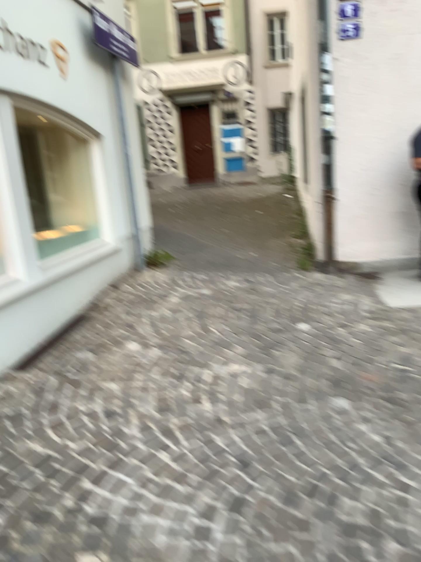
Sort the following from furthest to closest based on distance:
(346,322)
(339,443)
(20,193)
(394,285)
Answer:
1. (394,285)
2. (346,322)
3. (20,193)
4. (339,443)

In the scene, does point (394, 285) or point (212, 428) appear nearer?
point (212, 428)

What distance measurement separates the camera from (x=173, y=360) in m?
3.24

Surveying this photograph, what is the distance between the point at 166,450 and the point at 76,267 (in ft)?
7.67

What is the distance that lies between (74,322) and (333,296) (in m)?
2.37

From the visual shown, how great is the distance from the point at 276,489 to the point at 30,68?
337cm

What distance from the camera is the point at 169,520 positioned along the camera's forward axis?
188 cm

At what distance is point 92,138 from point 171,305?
193 centimetres

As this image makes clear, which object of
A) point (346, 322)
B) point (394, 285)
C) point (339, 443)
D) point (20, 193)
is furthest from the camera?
point (394, 285)

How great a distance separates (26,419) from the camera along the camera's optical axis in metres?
2.61

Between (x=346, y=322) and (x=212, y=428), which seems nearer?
(x=212, y=428)

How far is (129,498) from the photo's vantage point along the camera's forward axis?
2008 millimetres

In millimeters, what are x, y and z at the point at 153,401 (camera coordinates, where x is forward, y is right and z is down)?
(2732, -342, 722)

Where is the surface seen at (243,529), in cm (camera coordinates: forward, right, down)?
(183, 13, 99)

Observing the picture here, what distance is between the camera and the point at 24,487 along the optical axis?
2.09 meters

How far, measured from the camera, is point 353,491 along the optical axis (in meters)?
2.01

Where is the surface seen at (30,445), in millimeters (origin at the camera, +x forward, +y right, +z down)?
(2377, -928, 853)

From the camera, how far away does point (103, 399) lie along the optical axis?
9.09 ft

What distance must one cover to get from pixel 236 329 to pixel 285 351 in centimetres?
54

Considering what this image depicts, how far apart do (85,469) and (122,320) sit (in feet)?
6.20

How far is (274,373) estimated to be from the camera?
3.03 metres

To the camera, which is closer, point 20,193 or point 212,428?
point 212,428

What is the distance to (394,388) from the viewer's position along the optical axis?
110 inches
